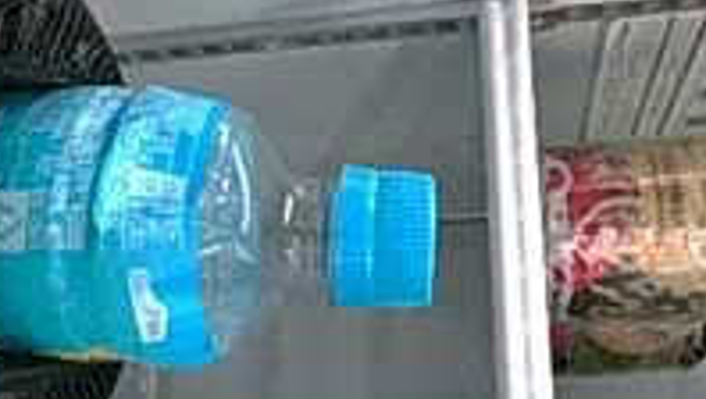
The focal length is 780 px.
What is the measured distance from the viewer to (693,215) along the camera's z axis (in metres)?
0.244

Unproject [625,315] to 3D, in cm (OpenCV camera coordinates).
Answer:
(9.3, 3.9, 25.9)

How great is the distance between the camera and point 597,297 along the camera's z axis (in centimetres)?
25.5

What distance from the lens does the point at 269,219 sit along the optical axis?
0.561 feet

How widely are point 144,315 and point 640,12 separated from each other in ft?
0.764

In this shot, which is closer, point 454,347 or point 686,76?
point 686,76

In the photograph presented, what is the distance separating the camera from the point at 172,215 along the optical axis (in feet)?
0.498

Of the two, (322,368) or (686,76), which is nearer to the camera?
(686,76)

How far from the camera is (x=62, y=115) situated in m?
0.154

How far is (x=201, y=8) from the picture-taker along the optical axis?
0.306 m

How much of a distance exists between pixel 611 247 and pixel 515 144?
4.9 cm

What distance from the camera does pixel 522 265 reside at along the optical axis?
0.224 metres

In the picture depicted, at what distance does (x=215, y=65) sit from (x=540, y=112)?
0.163 metres

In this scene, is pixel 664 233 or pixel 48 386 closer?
pixel 48 386

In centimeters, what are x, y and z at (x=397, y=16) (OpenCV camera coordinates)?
(1.7, -7.1, 30.3)

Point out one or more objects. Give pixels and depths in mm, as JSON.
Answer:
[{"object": "bottle", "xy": [187, 222], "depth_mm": 153}]

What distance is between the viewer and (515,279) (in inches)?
8.77
